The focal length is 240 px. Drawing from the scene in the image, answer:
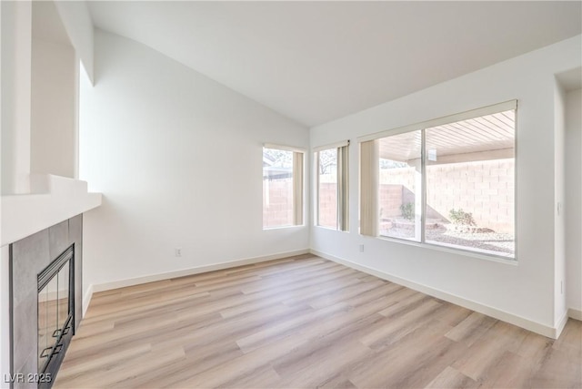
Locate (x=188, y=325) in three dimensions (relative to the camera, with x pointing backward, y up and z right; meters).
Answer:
(-2.31, -1.27, -0.99)

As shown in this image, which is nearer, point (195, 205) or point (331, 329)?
point (331, 329)

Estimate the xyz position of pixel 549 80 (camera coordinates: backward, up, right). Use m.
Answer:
(-2.12, 1.01, 2.30)

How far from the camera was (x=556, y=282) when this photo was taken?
2174mm

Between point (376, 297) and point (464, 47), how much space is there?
279 cm

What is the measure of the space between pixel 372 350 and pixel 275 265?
2.40m

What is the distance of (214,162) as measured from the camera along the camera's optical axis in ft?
12.8

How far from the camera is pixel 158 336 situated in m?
2.14

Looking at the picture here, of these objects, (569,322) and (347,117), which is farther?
(347,117)

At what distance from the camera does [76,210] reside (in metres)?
1.58

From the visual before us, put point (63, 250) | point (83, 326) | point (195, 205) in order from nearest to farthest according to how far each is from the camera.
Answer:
point (63, 250)
point (83, 326)
point (195, 205)

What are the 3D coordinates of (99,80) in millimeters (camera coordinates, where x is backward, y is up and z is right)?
(-3115, 1483, -2497)

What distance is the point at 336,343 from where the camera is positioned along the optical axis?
2.03 m

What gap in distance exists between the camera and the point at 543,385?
1.60 m

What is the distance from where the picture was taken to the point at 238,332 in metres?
2.20

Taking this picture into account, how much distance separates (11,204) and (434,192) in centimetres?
352

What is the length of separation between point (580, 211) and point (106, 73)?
564cm

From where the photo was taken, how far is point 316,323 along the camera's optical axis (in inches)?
91.8

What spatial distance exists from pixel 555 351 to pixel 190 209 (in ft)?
13.9

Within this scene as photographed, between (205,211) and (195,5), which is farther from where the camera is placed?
(205,211)

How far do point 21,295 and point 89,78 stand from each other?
2.73 m

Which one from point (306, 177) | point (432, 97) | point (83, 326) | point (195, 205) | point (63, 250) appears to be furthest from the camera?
point (306, 177)

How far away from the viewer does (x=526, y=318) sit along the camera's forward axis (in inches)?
88.6
